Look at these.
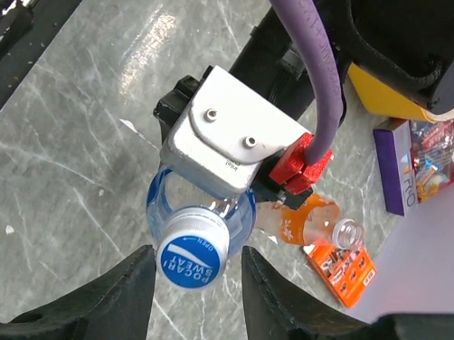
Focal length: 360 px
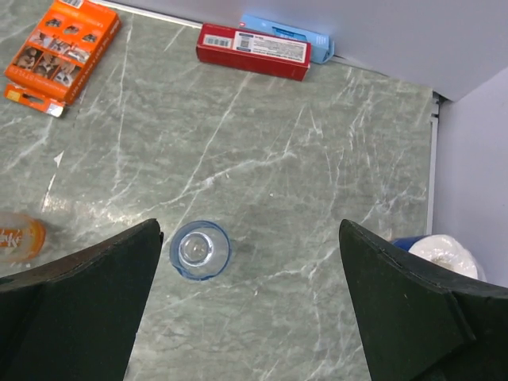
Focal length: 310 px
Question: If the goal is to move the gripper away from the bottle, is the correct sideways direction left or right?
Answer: right

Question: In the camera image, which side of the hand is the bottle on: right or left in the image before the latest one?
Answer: right

